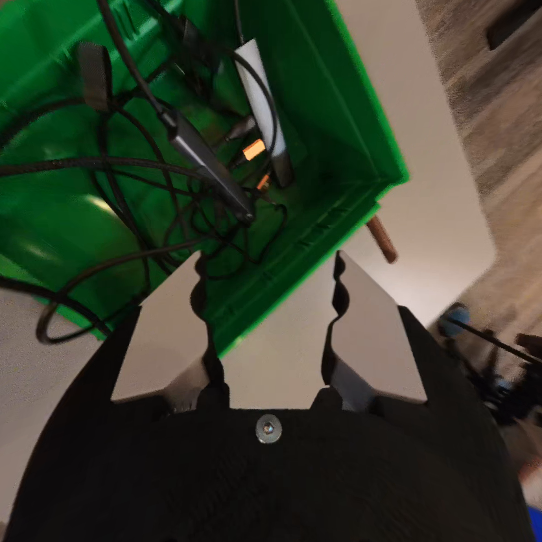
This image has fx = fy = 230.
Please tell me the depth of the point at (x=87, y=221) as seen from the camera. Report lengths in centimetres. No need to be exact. 22 cm, roughly.
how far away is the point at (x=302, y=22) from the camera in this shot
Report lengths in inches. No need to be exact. 6 in from the camera.
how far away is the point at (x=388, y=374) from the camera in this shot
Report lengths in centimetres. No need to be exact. Around 6 cm.
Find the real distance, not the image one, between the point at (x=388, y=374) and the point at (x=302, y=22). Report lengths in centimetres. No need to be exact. About 22 cm.
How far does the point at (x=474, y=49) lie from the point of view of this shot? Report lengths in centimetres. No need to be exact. It's 105 cm away.
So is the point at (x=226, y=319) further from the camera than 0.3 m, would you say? no
